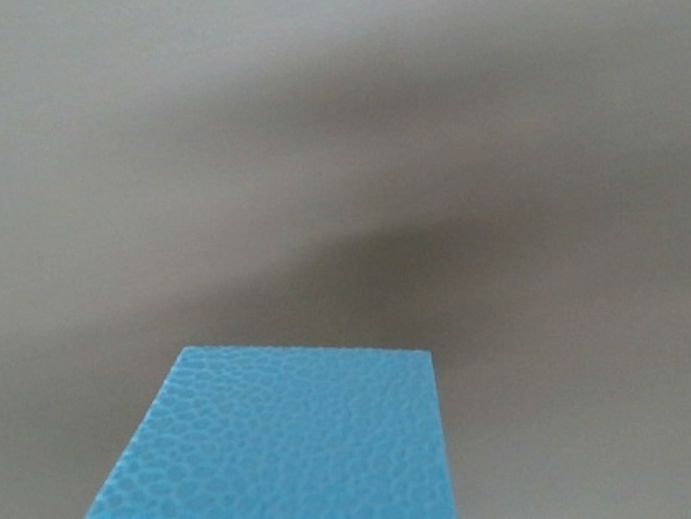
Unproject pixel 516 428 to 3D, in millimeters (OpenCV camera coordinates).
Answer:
(86, 85, 322)

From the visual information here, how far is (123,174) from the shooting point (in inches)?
10.63

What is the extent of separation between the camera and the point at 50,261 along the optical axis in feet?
0.94

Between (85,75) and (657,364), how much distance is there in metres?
0.29

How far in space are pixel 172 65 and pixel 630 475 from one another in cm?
29.9

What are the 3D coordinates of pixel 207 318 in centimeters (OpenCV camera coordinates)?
(-6.4, 2.7, 29.8)

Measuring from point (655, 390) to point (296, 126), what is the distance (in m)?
0.21

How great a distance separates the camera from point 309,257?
0.28m

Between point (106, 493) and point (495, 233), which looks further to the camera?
point (495, 233)

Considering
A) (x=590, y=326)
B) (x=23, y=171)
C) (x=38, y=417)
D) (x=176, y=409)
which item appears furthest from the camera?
(x=38, y=417)

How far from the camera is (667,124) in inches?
10.27

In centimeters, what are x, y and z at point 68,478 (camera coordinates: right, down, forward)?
(-14.7, 11.6, 33.6)

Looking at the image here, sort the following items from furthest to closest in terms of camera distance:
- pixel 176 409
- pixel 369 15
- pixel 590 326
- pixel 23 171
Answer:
pixel 590 326, pixel 23 171, pixel 369 15, pixel 176 409

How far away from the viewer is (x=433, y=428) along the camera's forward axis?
132 millimetres

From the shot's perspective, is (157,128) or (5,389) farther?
(5,389)

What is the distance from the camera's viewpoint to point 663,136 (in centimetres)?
26.3

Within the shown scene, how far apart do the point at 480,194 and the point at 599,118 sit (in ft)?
0.18

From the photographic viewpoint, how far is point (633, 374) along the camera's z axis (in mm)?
309

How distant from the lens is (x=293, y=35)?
0.812ft

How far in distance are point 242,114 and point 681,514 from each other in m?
0.31

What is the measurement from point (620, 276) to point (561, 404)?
72mm

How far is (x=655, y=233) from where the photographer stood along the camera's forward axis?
0.919 ft
